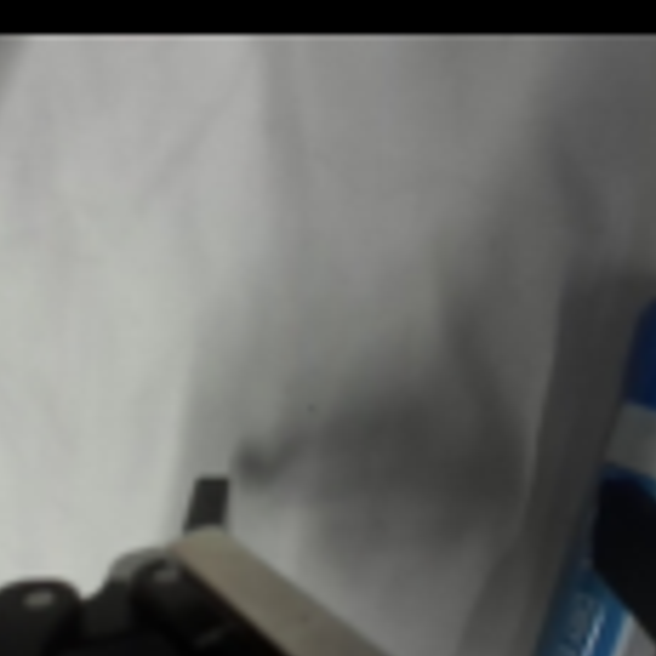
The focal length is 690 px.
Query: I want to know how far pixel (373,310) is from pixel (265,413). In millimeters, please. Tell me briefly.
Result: Looks like 37 millimeters.
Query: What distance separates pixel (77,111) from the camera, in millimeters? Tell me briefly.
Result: It's about 167 millimeters away.
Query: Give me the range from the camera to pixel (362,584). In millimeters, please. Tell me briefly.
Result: I'd estimate 174 millimeters.
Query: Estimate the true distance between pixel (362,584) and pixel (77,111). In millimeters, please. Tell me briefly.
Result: I get 137 millimeters.
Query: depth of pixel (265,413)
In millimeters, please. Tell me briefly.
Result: Close to 171 millimeters.
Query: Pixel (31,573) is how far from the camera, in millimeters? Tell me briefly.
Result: It's about 177 millimeters away.
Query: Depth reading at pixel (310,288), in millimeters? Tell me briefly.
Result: Its depth is about 169 millimeters.
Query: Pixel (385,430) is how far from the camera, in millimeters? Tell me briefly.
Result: Its depth is about 171 millimeters.
